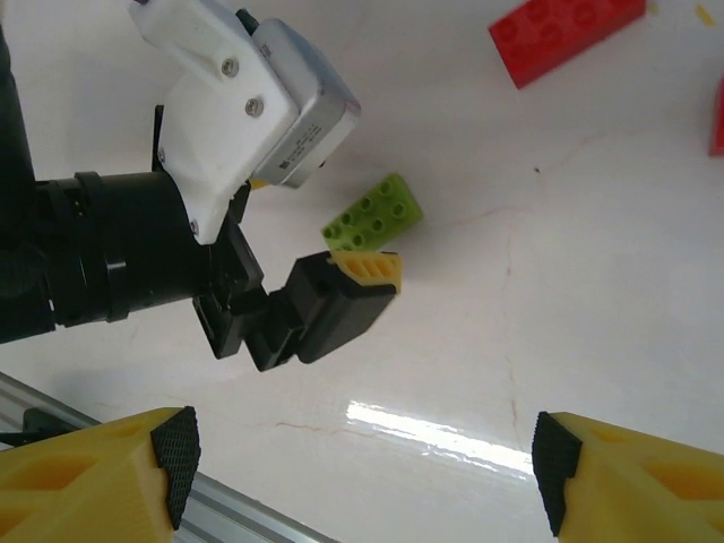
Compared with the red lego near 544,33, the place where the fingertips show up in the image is lower.
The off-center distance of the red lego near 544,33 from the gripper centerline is 9cm right.
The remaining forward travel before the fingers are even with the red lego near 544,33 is 18cm.
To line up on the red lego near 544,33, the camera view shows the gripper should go up.
